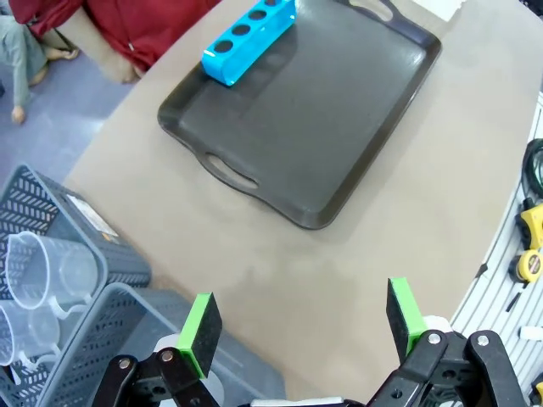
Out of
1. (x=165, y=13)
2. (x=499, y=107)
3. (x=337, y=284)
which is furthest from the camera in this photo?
(x=165, y=13)

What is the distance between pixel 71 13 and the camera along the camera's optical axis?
1.288ft

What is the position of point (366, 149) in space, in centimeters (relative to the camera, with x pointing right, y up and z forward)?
(12.4, 7.8, 39.3)

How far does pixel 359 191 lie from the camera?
1.295 feet

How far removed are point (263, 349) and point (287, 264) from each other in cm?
11.5

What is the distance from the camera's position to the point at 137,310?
1.142 feet

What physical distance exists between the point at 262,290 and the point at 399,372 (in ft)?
1.03

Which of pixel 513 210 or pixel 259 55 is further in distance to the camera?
pixel 513 210

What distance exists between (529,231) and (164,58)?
75.3 cm

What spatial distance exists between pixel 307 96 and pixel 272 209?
0.17 m

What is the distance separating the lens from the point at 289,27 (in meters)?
0.45

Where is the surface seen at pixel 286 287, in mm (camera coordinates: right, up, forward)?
(16, -100, 379)

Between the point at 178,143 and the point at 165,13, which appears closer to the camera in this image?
the point at 178,143

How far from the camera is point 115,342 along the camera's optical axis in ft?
1.13

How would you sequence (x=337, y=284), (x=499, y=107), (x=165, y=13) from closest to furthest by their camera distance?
(x=337, y=284), (x=499, y=107), (x=165, y=13)

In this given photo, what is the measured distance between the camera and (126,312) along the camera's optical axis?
1.060 feet

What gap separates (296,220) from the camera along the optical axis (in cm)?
36.7

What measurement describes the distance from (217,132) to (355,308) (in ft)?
0.98

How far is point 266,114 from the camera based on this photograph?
1.373 ft

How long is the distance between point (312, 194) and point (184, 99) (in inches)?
9.16

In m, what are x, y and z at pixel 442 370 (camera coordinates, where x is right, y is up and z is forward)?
(0.056, -0.054, 0.081)

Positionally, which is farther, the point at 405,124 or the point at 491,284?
the point at 491,284

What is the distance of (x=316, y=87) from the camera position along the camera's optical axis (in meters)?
0.42
